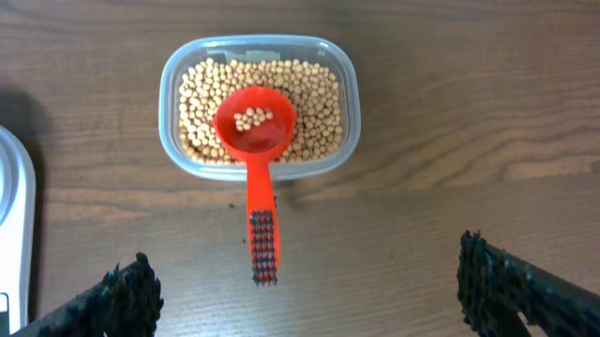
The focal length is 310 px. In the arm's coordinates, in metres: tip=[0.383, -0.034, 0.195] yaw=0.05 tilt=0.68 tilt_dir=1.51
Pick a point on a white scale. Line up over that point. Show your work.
White scale: pixel (17, 177)
Spot straight below the gripper: (282, 258)
Offset right in the image ≈ -0.232 m
Offset up in the image ≈ 0.064 m
Image right, in the arm's axes = (cos(yaw), sin(yaw)) = (cos(0.05), sin(0.05)) = (0.999, 0.050)
Image up, in the arm's axes = (-sin(yaw), cos(yaw)) = (-0.050, 0.999)
Move = offset right × image right + offset up × image up = -0.232 × (0.999, 0.050) + 0.064 × (-0.050, 0.999) = (-0.235, 0.052) m
Goal = tip + move = (0.383, -0.034) + (-0.235, 0.052) = (0.148, 0.018) m
Length of the move = √((-0.235)² + 0.052²) = 0.241 m
Lined up before moving (within 0.02 m)? 0.241 ≥ 0.02, so no
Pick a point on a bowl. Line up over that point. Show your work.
Bowl: pixel (248, 48)
Spot straight below the gripper: (282, 258)
Offset right in the image ≈ -0.032 m
Offset up in the image ≈ 0.170 m
Image right, in the arm's axes = (cos(yaw), sin(yaw)) = (cos(0.05), sin(0.05)) = (0.999, 0.050)
Image up, in the arm's axes = (-sin(yaw), cos(yaw)) = (-0.050, 0.999)
Move = offset right × image right + offset up × image up = -0.032 × (0.999, 0.050) + 0.170 × (-0.050, 0.999) = (-0.040, 0.168) m
Goal = tip + move = (0.383, -0.034) + (-0.040, 0.168) = (0.343, 0.134) m
Length of the move = √((-0.040)² + 0.168²) = 0.173 m
Lined up before moving (within 0.02 m)? 0.173 ≥ 0.02, so no
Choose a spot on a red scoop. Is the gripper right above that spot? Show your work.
Red scoop: pixel (259, 144)
Spot straight below the gripper: (282, 258)
Offset right in the image ≈ -0.021 m
Offset up in the image ≈ 0.090 m
Image right, in the arm's axes = (cos(yaw), sin(yaw)) = (cos(0.05), sin(0.05)) = (0.999, 0.050)
Image up, in the arm's axes = (-sin(yaw), cos(yaw)) = (-0.050, 0.999)
Move = offset right × image right + offset up × image up = -0.021 × (0.999, 0.050) + 0.090 × (-0.050, 0.999) = (-0.025, 0.089) m
Goal = tip + move = (0.383, -0.034) + (-0.025, 0.089) = (0.358, 0.055) m
Length of the move = √((-0.025)² + 0.089²) = 0.092 m
Lined up (within 0.02 m)? 0.092 ≥ 0.02, so no
